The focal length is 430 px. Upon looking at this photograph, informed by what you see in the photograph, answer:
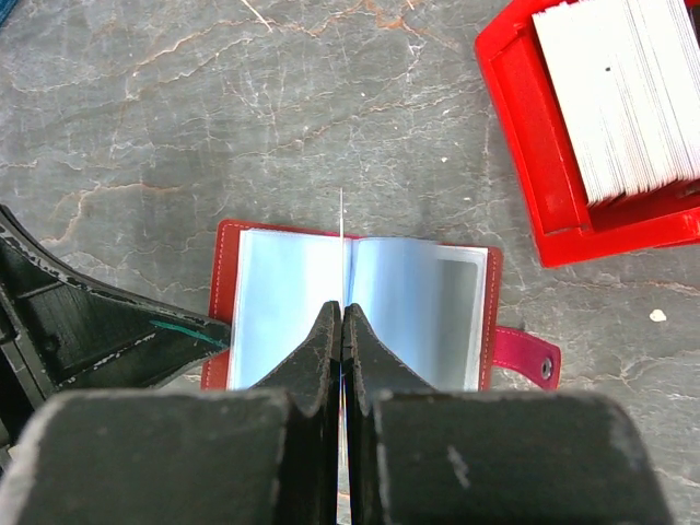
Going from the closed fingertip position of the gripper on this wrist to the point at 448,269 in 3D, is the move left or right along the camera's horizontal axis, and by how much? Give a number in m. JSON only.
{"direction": "right", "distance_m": 0.053}

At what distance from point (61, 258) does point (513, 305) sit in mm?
303

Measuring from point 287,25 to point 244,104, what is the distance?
0.183 ft

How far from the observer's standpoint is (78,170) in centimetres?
30.1

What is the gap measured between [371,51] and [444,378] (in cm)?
19.3

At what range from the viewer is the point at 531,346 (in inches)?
8.67

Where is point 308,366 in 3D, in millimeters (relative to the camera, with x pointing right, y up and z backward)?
(-8, -22, -92)

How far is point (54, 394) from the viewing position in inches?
6.66

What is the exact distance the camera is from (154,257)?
11.20 inches

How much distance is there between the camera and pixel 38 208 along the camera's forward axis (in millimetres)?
308

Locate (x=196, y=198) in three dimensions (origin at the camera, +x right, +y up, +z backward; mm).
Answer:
(-99, 43, -279)

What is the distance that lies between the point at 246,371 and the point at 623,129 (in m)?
0.205

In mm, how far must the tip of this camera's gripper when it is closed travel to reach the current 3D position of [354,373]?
61

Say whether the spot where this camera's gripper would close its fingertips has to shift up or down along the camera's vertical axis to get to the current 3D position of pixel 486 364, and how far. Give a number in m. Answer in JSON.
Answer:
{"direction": "down", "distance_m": 0.036}

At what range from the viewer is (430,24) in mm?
248

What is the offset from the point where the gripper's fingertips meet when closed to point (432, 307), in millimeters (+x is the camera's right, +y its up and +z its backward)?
(44, -4, -63)

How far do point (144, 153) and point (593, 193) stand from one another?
26.9cm

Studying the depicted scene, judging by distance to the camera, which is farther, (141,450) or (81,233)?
(81,233)

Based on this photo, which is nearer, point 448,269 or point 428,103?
point 448,269

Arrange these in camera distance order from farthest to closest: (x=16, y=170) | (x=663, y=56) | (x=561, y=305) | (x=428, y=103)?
(x=16, y=170) → (x=428, y=103) → (x=561, y=305) → (x=663, y=56)

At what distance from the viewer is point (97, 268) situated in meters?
0.294

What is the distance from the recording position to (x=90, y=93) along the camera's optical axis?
0.301m

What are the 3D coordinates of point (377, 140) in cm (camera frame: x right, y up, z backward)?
(1.8, 7.3, -25.2)

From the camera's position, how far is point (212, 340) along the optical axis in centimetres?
22.0

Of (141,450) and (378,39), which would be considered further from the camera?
(378,39)

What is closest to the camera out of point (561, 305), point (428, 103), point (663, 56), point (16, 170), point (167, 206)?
point (663, 56)

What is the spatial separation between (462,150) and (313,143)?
0.088 meters
